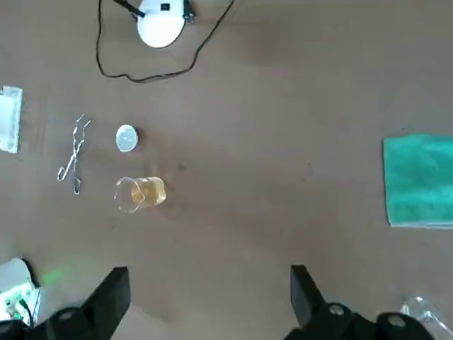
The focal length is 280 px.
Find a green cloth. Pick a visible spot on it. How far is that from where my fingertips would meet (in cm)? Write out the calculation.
Where the fingertips would meet: pixel (212, 267), depth ≈ 15.6 cm
Green cloth: pixel (417, 159), depth ≈ 42.6 cm
Forward = object depth - fingertip depth = 42.6 - 15.6 = 27.0 cm
Right of the fingertips ≈ 30.7 cm
Down from the fingertips ≈ -7.3 cm
Distance = sqrt(forward^2 + right^2 + down^2) = sqrt(27.0^2 + 30.7^2 + (-7.3)^2) = 41.5 cm
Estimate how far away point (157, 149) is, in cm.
67.2
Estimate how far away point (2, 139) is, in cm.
91.7
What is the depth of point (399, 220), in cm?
44.4
